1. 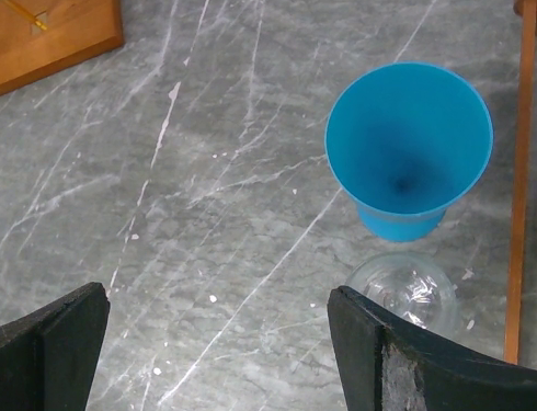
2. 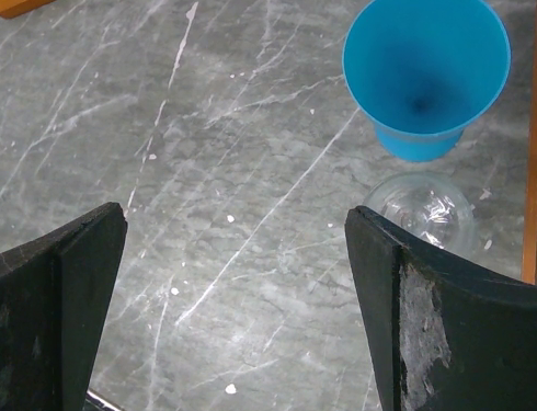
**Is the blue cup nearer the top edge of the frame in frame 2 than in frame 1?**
yes

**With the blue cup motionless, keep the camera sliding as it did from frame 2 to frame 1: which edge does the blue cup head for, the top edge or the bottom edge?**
the bottom edge

